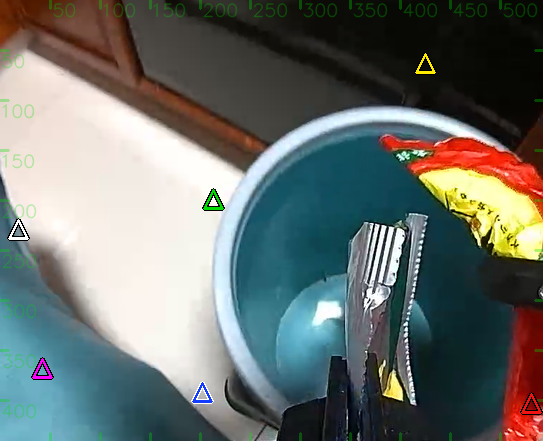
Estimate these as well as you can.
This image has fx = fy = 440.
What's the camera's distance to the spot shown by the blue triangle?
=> 61.6 centimeters
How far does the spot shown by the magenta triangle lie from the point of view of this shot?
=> 17.0 centimeters
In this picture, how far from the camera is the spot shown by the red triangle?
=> 14.5 centimeters
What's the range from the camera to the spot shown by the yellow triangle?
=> 36.5 centimeters
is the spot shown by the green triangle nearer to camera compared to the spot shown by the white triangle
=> no
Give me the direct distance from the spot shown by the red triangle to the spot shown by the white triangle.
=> 42.1 centimeters
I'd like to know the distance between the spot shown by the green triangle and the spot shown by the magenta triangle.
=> 60.8 centimeters
